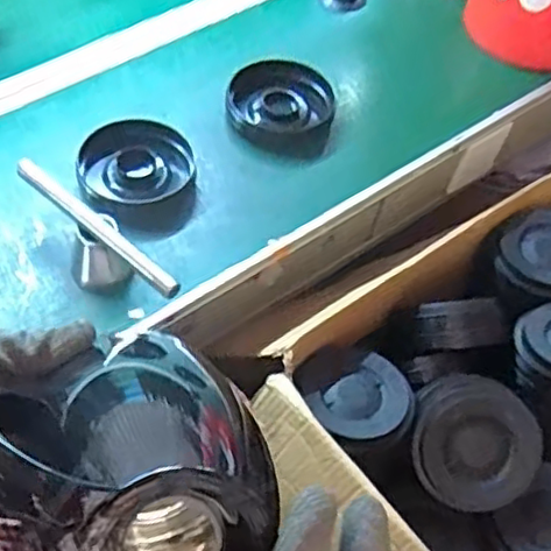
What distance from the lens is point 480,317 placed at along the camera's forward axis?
77.5 centimetres

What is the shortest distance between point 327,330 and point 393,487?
0.178m

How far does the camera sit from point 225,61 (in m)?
0.925

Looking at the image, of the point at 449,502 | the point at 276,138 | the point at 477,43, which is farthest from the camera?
the point at 477,43

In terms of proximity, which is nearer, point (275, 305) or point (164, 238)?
point (164, 238)

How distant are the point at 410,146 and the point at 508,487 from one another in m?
0.392

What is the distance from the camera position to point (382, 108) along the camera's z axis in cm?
91.3

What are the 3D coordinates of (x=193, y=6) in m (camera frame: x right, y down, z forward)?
(-0.107, -0.337, 0.966)

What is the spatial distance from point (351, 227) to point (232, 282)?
214mm

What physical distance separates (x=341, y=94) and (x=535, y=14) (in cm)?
24.5

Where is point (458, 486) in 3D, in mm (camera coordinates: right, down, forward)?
(180, 209, 706)

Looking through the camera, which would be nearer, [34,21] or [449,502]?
[449,502]

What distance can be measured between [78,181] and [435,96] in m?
0.460

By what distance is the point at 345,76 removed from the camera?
938mm

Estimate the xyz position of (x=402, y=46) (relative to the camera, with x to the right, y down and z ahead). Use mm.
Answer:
(161, -292, 1006)

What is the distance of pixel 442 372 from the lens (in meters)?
0.788

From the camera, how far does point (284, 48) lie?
961 millimetres

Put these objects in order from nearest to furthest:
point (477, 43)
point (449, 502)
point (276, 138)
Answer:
point (449, 502) < point (276, 138) < point (477, 43)

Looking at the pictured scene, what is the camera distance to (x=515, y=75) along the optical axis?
3.216ft

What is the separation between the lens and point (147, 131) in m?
0.778

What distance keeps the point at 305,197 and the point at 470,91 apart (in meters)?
0.304

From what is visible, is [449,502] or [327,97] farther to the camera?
[327,97]

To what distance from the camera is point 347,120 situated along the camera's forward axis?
86.8cm
